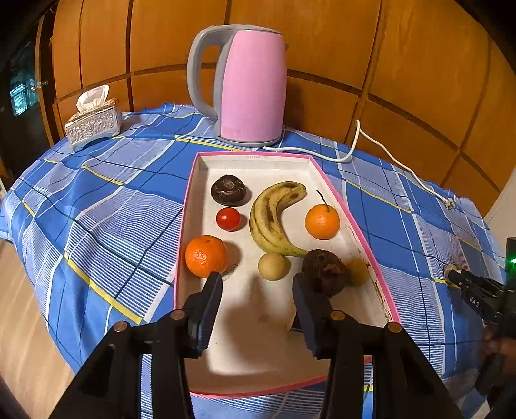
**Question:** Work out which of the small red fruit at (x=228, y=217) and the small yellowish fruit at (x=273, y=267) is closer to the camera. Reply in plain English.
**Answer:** Of the small red fruit at (x=228, y=217) and the small yellowish fruit at (x=273, y=267), the shallower in depth is the small yellowish fruit.

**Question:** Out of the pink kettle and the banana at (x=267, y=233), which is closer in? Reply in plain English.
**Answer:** The nearer to the camera, of the pink kettle and the banana at (x=267, y=233), is the banana.

